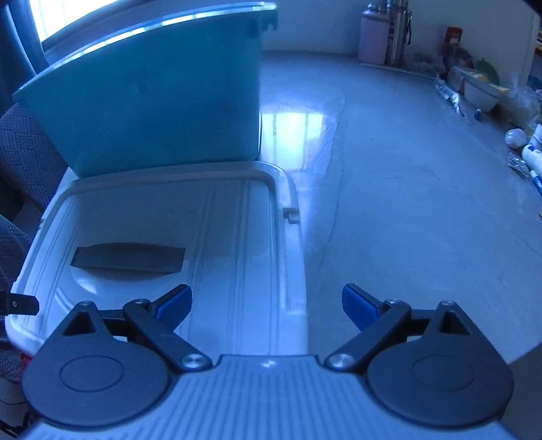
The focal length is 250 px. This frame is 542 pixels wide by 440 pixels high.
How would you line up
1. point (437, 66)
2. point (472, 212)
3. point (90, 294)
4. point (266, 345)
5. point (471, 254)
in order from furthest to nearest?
point (437, 66) → point (472, 212) → point (471, 254) → point (90, 294) → point (266, 345)

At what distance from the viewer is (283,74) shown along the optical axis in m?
0.491

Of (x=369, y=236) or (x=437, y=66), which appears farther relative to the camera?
(x=437, y=66)

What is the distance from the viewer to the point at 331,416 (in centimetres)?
3.7

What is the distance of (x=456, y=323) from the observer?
6.7cm

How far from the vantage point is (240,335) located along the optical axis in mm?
160

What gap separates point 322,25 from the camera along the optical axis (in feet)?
1.831

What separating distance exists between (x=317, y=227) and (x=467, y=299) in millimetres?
164

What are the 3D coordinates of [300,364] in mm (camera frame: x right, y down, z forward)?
(7, 33, 55)

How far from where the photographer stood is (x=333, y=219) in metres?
0.236

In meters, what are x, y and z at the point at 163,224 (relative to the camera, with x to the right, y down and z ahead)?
(-0.101, -0.004, 0.221)

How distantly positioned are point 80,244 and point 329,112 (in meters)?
0.391

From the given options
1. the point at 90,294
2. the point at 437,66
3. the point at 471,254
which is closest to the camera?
the point at 90,294

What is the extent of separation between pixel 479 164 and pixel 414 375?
1.359 feet

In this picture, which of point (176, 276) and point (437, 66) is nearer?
point (176, 276)

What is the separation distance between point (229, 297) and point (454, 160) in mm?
361

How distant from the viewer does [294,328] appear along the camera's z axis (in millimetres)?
159

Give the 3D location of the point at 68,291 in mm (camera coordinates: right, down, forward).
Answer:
(-194, 61, 177)

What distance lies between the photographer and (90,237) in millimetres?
215

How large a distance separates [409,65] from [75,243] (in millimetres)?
870

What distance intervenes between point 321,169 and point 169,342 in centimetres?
25.5

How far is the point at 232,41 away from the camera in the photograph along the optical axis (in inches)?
6.20

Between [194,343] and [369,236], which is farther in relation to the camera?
[369,236]
